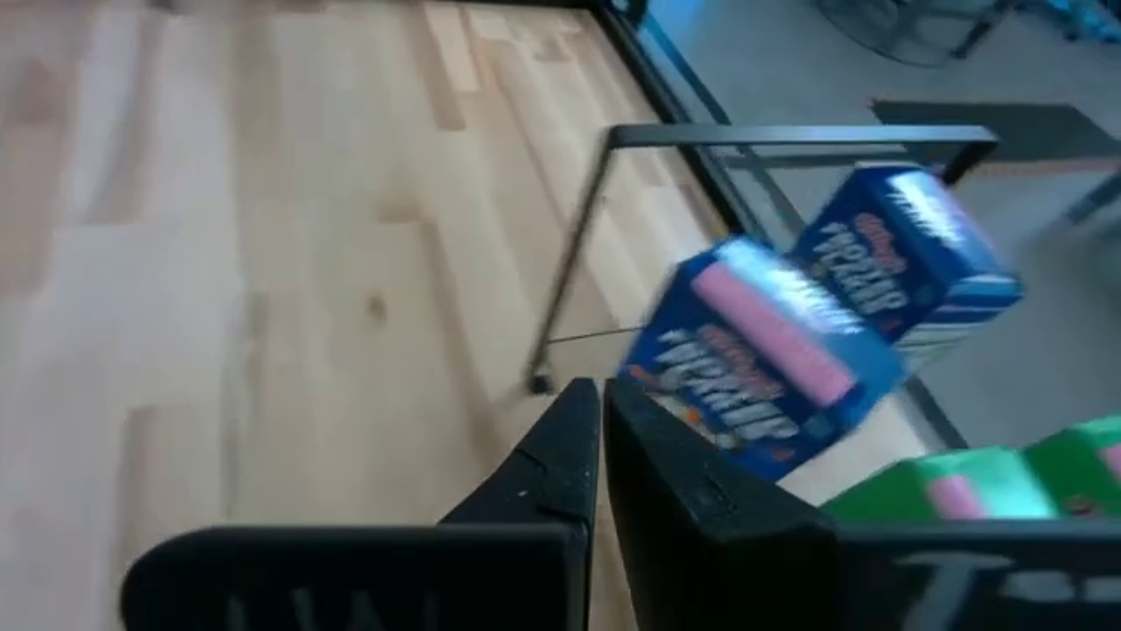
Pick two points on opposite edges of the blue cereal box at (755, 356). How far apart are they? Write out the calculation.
Physical size ≈ 7.1 cm
Edges: (664, 289), (852, 427)
Size in the image = √((852 − 664)² + (427 − 289)²) = 233 px
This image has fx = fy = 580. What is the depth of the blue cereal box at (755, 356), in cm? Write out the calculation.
Distance = focal length × physical size / size in the image = 580 × 7.1 / 233 = 17.7 cm
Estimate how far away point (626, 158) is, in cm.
49.1
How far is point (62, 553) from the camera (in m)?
0.243
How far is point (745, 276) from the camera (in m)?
0.185
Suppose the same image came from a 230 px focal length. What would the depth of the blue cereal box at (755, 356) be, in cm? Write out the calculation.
Distance = focal length × physical size / size in the image = 230 × 7.1 / 233 = 7.0 cm
